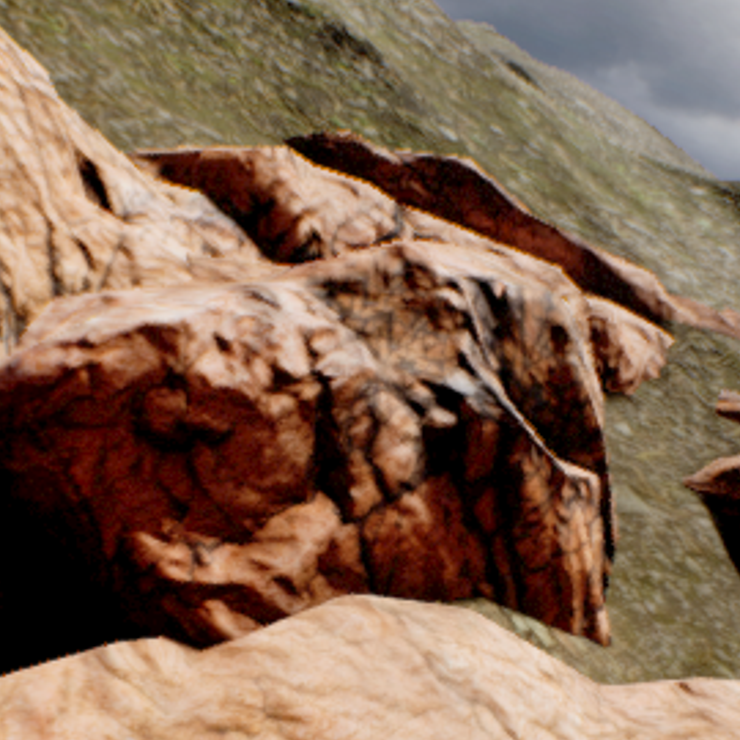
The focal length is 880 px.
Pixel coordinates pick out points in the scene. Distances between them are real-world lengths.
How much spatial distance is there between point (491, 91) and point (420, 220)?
1267 inches

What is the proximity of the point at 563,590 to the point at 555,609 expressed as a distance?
1.61ft

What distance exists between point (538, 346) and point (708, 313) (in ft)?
81.2

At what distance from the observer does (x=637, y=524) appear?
86.0 feet

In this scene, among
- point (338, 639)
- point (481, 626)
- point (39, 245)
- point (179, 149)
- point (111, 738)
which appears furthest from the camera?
point (179, 149)

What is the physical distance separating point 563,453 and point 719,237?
43066mm

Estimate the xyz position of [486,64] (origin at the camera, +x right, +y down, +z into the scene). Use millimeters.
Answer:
(7934, -19615, 65100)

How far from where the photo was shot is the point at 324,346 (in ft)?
57.8

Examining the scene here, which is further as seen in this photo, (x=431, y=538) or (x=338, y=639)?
(x=431, y=538)

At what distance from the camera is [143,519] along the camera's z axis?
1445 centimetres

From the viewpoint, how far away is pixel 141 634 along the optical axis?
570 inches

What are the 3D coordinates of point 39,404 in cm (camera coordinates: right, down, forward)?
(-513, 64, 1395)

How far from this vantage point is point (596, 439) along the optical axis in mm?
21583

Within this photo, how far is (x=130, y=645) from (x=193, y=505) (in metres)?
2.76

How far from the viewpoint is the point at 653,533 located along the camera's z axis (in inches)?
1030

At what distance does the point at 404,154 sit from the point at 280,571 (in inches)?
1100

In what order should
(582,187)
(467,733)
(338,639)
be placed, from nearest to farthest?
(467,733) → (338,639) → (582,187)

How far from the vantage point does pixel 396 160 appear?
39567 mm

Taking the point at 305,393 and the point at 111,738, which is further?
the point at 305,393

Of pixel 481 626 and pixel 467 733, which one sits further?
pixel 481 626

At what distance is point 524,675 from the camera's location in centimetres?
1487

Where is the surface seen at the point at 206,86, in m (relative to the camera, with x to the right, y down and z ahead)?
(-6.75, -11.20, 40.18)

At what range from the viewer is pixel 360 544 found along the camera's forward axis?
15696 millimetres
